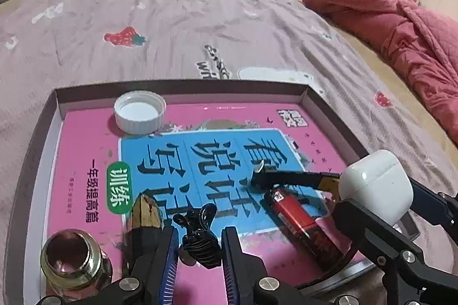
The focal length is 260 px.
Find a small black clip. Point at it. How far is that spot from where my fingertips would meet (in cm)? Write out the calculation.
Where the fingertips would meet: pixel (201, 235), depth: about 13.1 cm
Small black clip: pixel (200, 240), depth: about 11.8 cm
Forward = object depth - fingertip depth = 11.8 - 13.1 = -1.3 cm
Right of the fingertips: about -0.1 cm
Down from the fingertips: about -0.1 cm
Straight-line distance = sqrt(forward^2 + right^2 + down^2) = sqrt((-1.3)^2 + (-0.1)^2 + (-0.1)^2) = 1.3 cm
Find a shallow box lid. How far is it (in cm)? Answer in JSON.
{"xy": [38, 148], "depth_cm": 18.4}
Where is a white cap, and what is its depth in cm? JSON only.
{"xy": [140, 111], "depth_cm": 24.2}
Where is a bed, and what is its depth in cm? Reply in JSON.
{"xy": [122, 5], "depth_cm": 46.6}
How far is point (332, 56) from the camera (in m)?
0.48
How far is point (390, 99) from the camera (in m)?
0.44
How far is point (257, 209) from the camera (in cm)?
19.9
